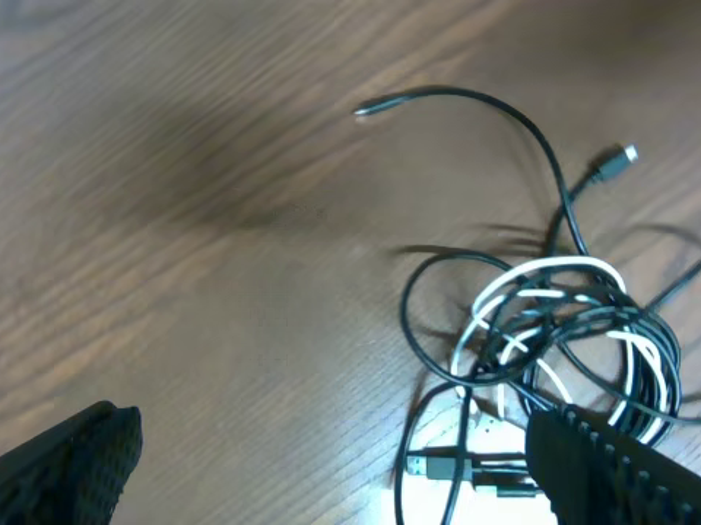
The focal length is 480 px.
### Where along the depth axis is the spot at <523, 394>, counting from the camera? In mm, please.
291

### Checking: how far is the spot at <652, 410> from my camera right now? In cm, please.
28

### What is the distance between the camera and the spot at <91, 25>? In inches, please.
13

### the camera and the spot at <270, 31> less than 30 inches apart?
yes

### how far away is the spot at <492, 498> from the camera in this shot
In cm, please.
30

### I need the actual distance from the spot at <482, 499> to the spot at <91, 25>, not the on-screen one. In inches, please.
17

